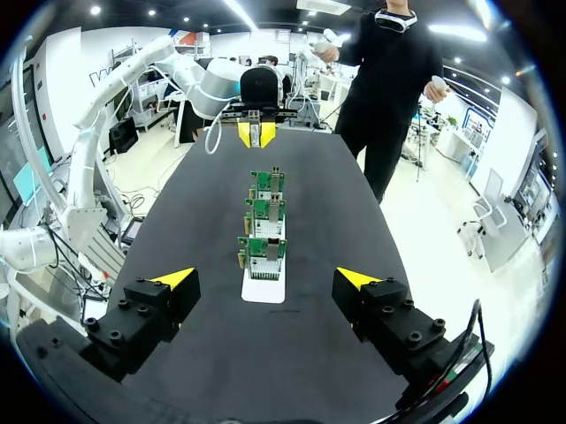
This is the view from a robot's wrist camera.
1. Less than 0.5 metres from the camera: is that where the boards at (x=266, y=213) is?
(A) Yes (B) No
A
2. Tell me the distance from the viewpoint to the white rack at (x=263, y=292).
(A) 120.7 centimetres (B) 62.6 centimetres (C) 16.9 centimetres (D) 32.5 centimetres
D
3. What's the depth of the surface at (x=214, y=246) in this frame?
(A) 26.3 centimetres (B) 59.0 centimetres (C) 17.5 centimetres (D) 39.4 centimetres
D
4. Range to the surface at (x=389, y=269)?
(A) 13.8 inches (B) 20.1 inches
A
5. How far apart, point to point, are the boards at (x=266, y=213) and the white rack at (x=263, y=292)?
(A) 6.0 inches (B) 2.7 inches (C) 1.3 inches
A
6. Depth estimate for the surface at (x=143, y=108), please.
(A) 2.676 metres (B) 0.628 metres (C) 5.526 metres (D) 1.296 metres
A
